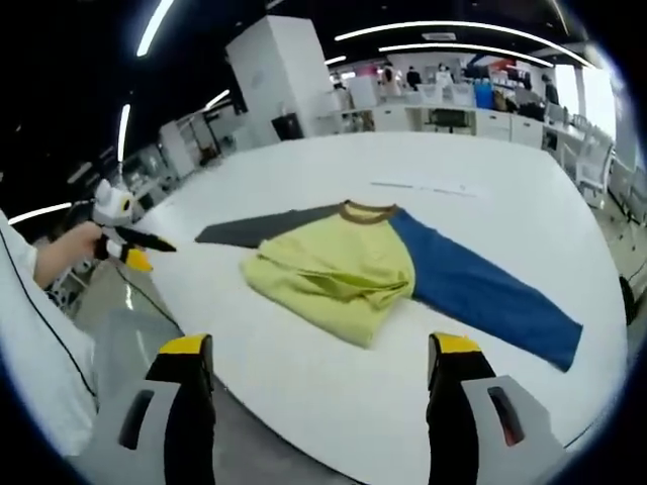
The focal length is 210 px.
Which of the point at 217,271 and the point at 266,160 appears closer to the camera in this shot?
the point at 217,271

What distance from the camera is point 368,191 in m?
0.541

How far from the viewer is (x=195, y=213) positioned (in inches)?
32.26

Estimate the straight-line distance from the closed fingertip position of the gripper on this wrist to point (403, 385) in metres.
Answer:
0.149

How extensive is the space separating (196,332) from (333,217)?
14.76 inches

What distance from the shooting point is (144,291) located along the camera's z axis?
478mm

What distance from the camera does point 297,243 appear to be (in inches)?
17.27

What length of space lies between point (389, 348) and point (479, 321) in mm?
128

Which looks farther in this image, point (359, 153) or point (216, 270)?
point (359, 153)

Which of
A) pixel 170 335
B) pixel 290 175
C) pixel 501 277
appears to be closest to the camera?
pixel 501 277

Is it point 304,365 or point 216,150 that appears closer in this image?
point 304,365

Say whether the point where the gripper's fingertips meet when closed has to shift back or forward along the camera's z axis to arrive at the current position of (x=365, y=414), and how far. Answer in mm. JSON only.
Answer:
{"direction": "forward", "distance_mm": 49}

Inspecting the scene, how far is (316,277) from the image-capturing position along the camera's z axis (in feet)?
1.064

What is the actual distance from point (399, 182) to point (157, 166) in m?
6.520

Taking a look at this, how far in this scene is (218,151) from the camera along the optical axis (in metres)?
5.507

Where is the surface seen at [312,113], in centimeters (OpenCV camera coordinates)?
(-9.8, -185.9, 267.0)

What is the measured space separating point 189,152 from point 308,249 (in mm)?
6724

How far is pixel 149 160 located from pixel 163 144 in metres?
0.609

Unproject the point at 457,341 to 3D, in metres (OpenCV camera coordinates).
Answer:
(0.069, 0.049, 0.084)

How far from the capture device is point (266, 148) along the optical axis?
1.504 m

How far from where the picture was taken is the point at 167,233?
769mm

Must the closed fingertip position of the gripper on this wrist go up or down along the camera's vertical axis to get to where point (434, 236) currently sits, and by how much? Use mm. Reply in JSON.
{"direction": "up", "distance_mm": 68}

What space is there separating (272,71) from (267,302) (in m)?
3.197

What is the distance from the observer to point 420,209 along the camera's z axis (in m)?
0.425

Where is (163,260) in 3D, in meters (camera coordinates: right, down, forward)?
(-0.532, 0.056, 0.589)

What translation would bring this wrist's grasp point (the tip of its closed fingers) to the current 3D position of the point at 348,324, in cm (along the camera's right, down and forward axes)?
(2.6, 5.2, 14.0)

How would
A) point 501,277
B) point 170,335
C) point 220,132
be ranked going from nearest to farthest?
point 501,277, point 170,335, point 220,132
